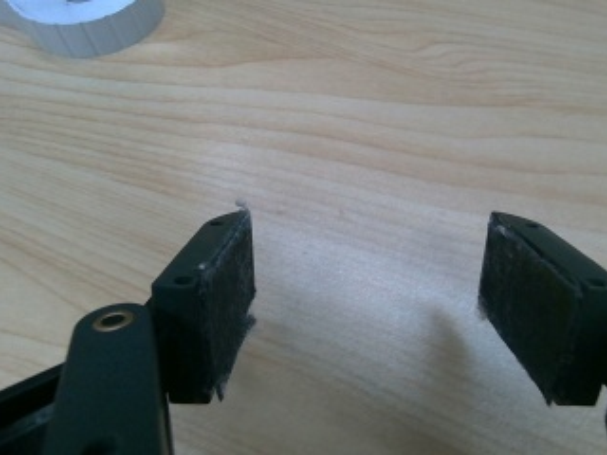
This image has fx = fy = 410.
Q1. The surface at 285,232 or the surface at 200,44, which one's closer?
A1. the surface at 285,232

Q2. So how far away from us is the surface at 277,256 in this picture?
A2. 0.128 metres

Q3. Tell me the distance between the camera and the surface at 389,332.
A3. 0.114 metres

